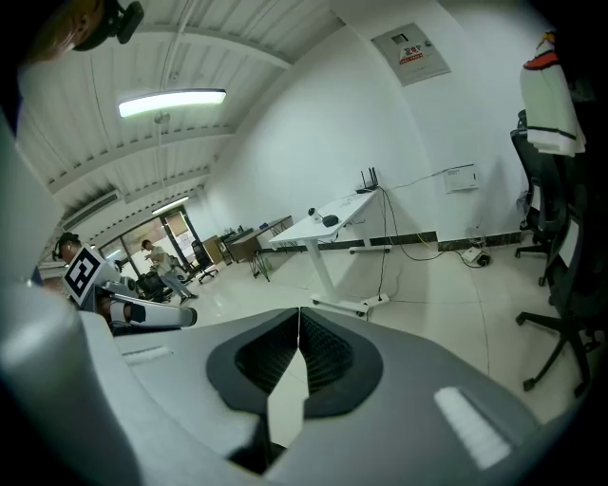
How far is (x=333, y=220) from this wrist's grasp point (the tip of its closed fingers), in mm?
701

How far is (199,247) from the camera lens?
11.602 feet

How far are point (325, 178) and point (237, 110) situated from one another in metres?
1.999

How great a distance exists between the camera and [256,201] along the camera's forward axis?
9.076ft

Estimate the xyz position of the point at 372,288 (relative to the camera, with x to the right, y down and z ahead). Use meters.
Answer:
(0.624, 0.438, 1.163)

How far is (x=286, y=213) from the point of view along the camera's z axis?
2.447 metres

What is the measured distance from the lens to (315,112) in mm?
1355

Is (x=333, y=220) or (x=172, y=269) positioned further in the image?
(x=172, y=269)

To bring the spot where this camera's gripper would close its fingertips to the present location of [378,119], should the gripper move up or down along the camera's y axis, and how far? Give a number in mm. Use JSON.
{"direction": "up", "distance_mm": 1193}

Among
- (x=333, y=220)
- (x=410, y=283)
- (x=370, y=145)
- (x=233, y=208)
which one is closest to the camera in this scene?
(x=333, y=220)

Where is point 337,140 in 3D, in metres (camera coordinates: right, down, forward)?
(0.398, -1.105, 1.414)

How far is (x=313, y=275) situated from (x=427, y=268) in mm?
1240

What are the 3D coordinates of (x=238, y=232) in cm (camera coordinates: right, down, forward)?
(-168.3, -17.9, 362.6)

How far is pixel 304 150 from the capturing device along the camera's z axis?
170.7cm

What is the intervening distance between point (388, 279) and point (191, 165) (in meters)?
4.433

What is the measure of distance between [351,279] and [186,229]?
521.9cm

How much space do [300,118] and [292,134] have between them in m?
0.246

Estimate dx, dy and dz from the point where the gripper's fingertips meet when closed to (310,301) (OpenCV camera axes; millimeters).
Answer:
(83, 566, 1244)

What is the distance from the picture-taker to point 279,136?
1790 mm

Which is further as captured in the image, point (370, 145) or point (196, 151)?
point (196, 151)

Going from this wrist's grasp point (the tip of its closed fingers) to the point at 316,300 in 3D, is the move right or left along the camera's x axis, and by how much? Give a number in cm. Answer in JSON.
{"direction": "right", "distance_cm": 13.8}

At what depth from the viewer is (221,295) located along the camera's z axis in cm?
218.5

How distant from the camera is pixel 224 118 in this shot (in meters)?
1.881

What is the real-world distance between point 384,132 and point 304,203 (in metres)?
1.383

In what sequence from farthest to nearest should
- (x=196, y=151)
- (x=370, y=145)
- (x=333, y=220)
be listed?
(x=196, y=151) > (x=370, y=145) > (x=333, y=220)

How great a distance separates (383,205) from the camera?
4.714 ft

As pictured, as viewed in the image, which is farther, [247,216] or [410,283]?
[247,216]
